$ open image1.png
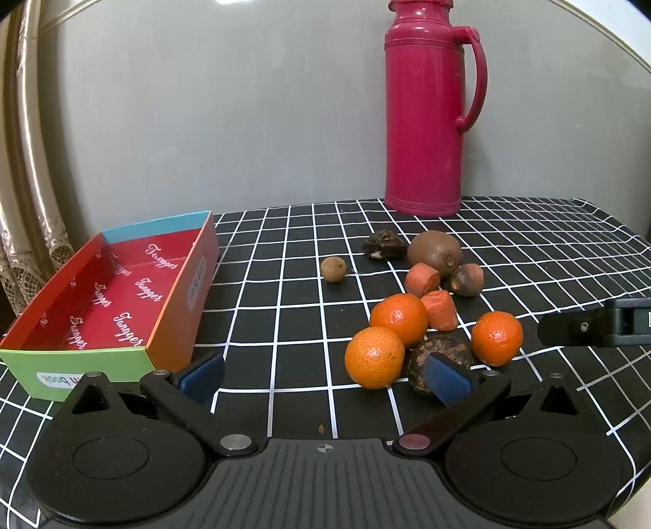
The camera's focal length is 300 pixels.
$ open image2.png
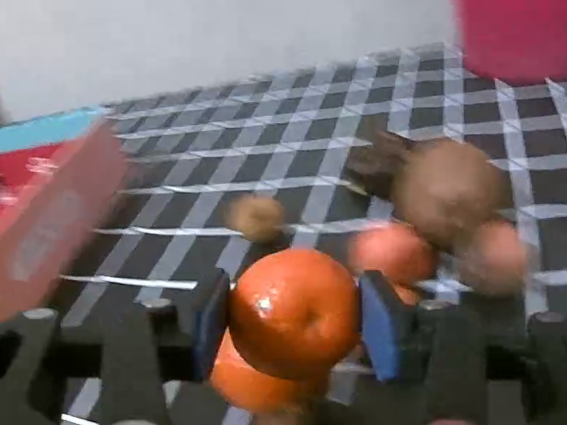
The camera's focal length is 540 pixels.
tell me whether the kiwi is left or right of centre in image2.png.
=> right
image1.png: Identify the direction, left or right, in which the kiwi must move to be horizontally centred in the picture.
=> left
